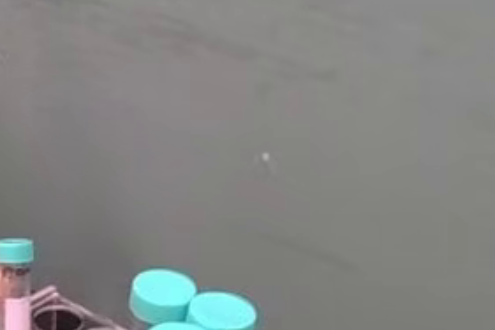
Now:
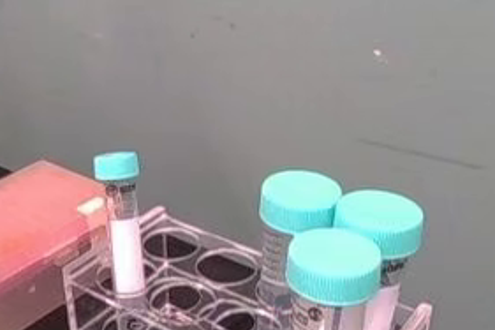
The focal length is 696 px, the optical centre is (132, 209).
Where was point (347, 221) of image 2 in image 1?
[196, 317]
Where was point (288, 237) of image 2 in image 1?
[148, 326]
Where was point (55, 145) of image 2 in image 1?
out of view
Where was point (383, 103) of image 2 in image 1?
[268, 201]
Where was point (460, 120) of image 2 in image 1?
[331, 223]
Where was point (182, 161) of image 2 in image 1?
[89, 234]
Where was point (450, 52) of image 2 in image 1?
[324, 164]
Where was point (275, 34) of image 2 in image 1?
[180, 130]
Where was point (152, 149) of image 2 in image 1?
[63, 219]
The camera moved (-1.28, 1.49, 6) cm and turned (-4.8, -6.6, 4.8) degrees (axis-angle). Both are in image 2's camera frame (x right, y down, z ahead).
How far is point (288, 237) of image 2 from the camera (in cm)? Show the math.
In image 1: (148, 326)
Lens distortion: small
Corrected for the turn = (148, 326) rotated by (4.8, 6.6, -4.8) degrees = (235, 263)
Disparity in x = 235 − 288 = -53 px
Pixels from centre = 235 − 132 = 103 px
Depth = (focal length × move right − pixels from centre × move ahead) ÷ disparity = (696 × (-1.28) − 103 × 6) ÷ (-53) = (-890.88 − 618) ÷ (-53) = -1508.88 ÷ (-53) = 28.5 cm
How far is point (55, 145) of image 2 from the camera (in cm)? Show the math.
In image 1: out of view, so can't triangulate
Depth ≈ 101.7 cm
